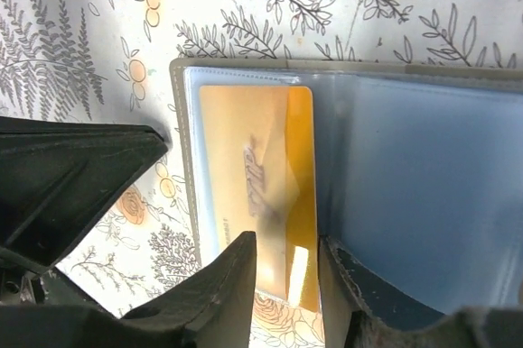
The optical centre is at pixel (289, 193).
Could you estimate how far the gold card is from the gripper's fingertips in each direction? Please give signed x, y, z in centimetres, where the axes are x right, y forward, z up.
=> (-1.0, -1.1, 4.6)
